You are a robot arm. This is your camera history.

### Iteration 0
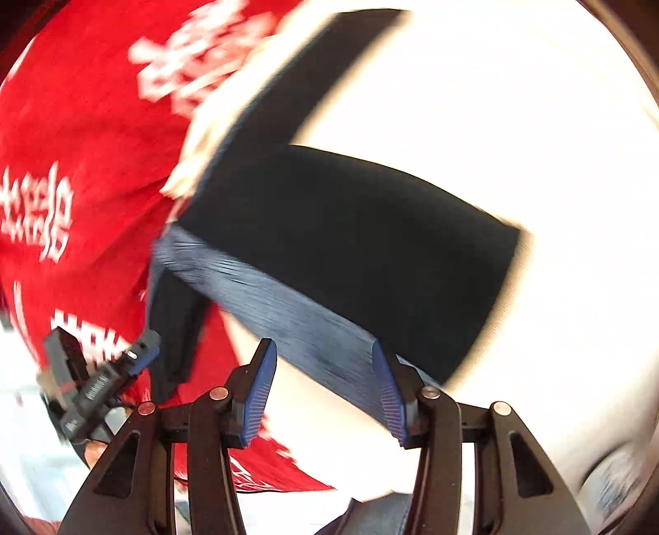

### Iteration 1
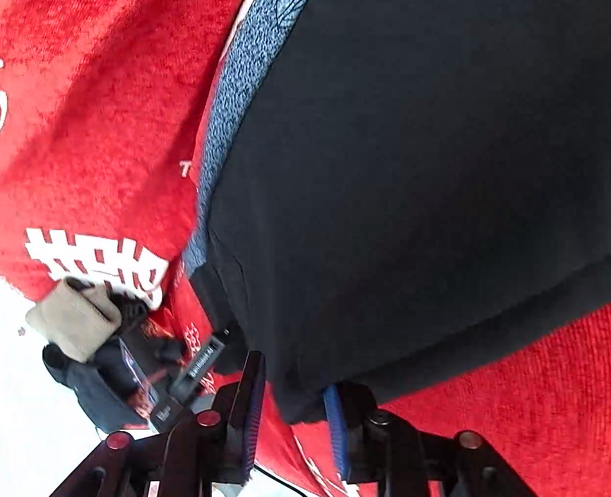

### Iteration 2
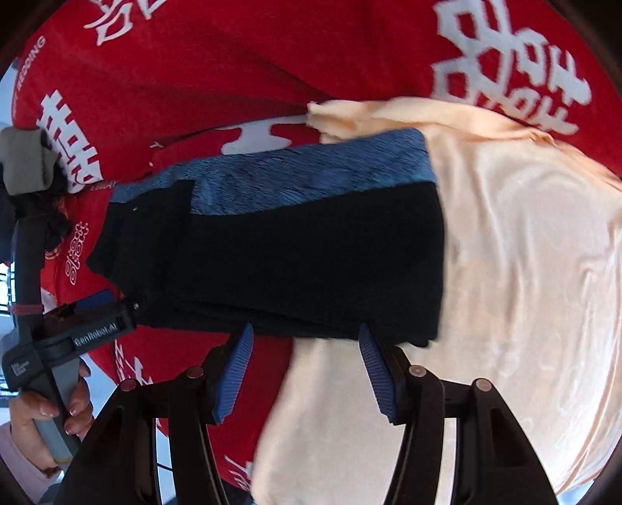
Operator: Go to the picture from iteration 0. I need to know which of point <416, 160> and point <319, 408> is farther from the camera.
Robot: That's point <319, 408>.
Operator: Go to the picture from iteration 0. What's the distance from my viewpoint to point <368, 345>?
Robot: 14.9cm from the camera.
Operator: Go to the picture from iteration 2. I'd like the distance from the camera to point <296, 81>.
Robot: 18.5cm.
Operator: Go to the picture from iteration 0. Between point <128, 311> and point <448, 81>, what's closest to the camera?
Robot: Point <448, 81>, it seems.
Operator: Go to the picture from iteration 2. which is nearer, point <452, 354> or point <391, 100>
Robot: Point <452, 354> is closer.
